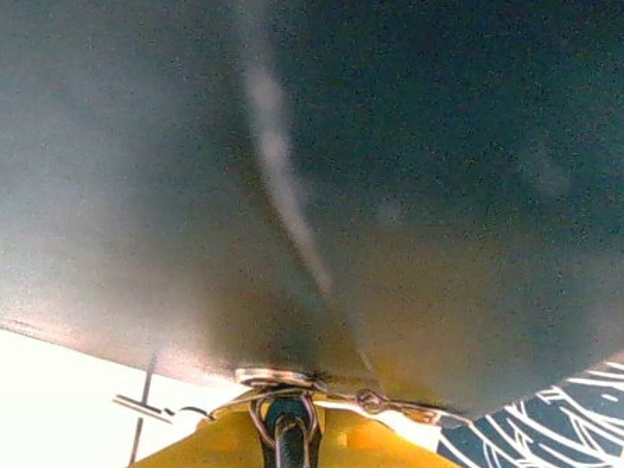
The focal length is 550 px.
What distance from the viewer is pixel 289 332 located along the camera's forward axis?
71 millimetres

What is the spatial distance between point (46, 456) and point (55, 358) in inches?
1.02

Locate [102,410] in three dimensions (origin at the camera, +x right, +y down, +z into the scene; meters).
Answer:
(-0.059, 0.050, 0.151)

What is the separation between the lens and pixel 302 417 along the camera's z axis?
0.08 m

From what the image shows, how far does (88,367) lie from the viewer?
0.464ft

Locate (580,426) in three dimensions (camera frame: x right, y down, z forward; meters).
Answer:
(0.307, 0.221, 0.642)

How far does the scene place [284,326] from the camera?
2.73 inches

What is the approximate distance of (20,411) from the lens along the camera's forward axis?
0.12m

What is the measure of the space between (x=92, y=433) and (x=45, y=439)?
0.068 feet

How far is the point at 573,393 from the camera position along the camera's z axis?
64.6 centimetres

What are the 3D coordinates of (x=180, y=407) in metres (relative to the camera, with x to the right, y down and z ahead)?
(-0.049, 0.064, 0.201)

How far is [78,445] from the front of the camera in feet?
0.47

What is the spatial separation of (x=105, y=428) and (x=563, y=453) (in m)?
0.63

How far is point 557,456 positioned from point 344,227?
709mm

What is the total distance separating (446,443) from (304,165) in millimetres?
706

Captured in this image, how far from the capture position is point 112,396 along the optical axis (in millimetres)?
155

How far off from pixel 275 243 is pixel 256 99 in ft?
0.06

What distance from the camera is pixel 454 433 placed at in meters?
0.67
